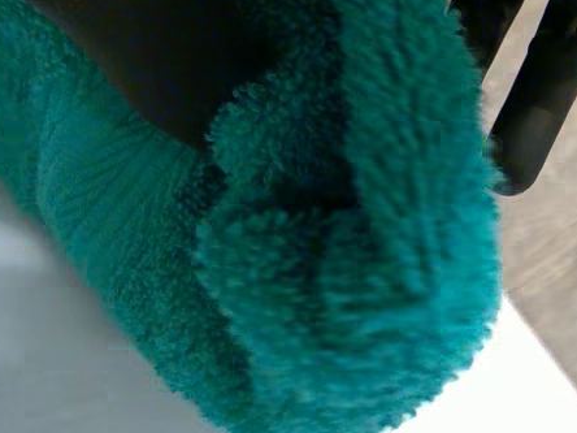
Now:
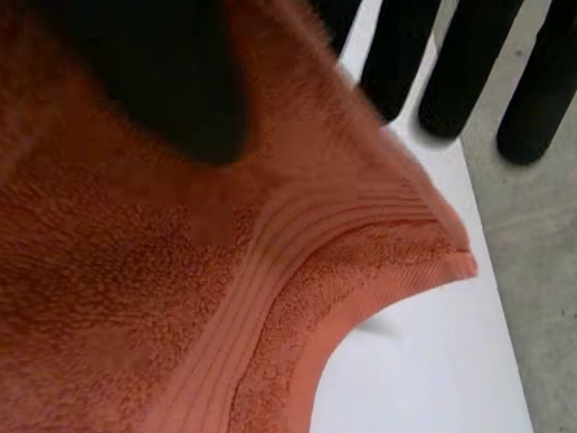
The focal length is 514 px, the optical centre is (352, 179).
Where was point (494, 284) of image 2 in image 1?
[535, 338]
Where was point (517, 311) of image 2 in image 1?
[563, 353]
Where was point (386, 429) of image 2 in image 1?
out of view
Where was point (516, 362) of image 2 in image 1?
out of view
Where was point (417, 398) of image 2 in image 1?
out of view
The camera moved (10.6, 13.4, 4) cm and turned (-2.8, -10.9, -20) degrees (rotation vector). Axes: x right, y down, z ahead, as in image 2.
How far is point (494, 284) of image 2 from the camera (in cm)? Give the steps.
Same point in image 1: (535, 338)
Lens distortion: small
With the camera's turn undone = (535, 338) rotated by (2.8, 10.9, 20) degrees = (580, 396)
Shift in y = 396 − 284 = 112 px
Pixels from centre = 396 − 179 = 217 px
Depth = (focal length × move down − pixels from centre × move ahead) / shift = (514 × 13.4 − 217 × 4) / 112 = (6887.6 − 868) / 112 = 6019.6 / 112 = 53.7 cm
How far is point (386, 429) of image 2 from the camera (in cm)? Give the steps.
Same point in image 1: out of view, so can't triangulate
Depth by eye ≈ 24.8 cm
